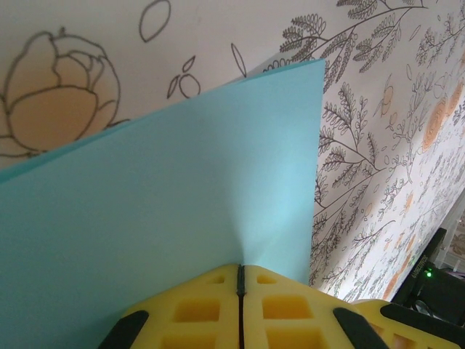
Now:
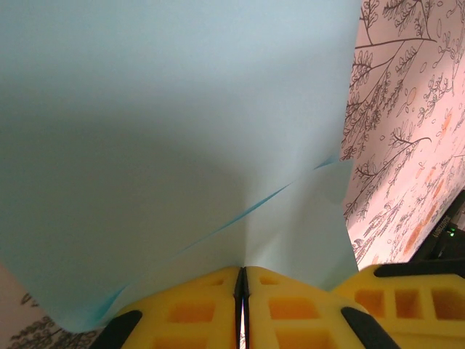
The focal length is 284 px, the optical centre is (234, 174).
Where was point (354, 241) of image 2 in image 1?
hidden
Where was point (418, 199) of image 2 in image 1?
[390, 261]
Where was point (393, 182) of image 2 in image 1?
[360, 266]
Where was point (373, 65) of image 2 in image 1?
[328, 217]
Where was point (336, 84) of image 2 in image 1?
[297, 248]
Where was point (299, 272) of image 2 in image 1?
out of view
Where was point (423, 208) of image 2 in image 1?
[396, 263]
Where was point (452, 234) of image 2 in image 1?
[429, 274]
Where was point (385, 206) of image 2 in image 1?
[355, 284]
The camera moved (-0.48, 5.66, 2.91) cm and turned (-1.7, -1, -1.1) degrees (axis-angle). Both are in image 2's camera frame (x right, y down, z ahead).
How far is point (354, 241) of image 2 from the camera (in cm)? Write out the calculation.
Match in image 1: hidden, so can't triangulate
Estimated depth ≈ 16.5 cm
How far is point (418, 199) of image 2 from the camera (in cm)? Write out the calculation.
Match in image 1: (390, 261)
Lens distortion: small
Corrected for the turn = (390, 261) rotated by (1.7, 1, 1.1) degrees = (393, 256)
Parallax in y = 256 - 199 = 57 px
Pixels from centre = 256 - 174 = 82 px
Depth = (focal length · move down - pixels from centre · move ahead) / parallax = (284 · 5.66 - 82 · 2.91) / 57 = (1607.44 - 238.62) / 57 = 1368.82 / 57 = 24.0 cm
